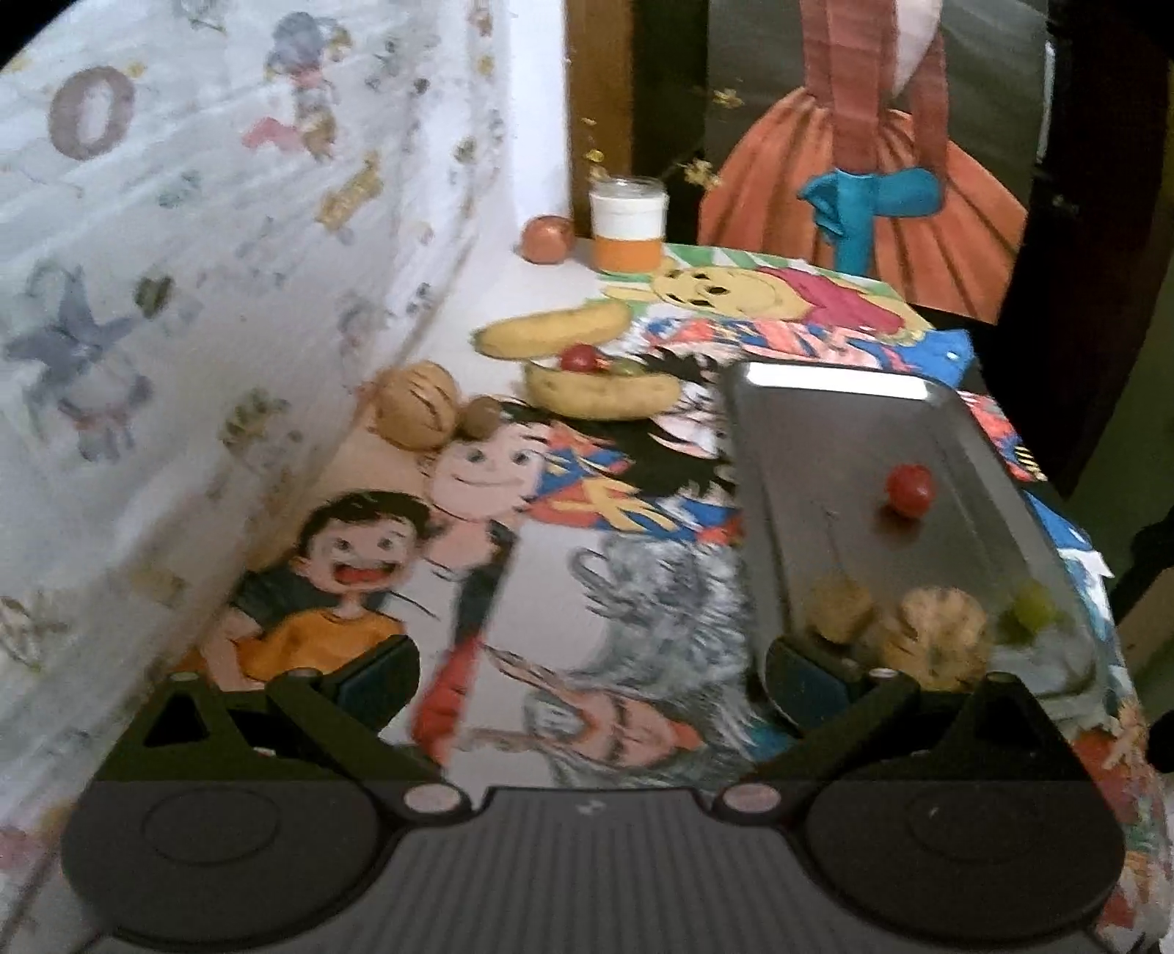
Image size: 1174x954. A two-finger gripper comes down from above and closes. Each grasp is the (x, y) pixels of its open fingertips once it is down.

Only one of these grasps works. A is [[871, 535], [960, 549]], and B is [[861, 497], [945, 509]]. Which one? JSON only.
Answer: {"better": "B", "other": "misses"}

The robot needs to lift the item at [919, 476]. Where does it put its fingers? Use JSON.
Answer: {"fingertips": [[853, 483], [954, 520]]}

